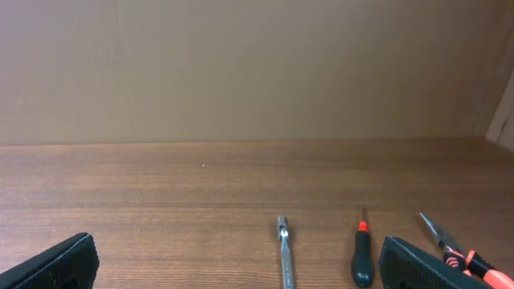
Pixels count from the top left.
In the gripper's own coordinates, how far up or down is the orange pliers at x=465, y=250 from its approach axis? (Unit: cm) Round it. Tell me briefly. Move 19 centimeters down.
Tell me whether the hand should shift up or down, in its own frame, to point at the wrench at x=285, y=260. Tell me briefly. It's down in the gripper's frame.
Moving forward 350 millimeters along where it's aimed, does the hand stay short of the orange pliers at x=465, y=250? No
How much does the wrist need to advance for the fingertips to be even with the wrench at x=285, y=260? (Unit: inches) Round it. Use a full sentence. Measured along the approach axis, the fingertips are short of the wrench at x=285, y=260 by 7 inches.
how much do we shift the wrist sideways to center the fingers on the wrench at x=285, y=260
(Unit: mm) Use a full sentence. Relative to the jaws, the side-to-side position of the wrench at x=285, y=260 is 53 millimeters to the right.
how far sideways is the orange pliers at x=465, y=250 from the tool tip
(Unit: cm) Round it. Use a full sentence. The TCP must translate sideways to align with the orange pliers at x=465, y=250, by 27 centimeters to the right.
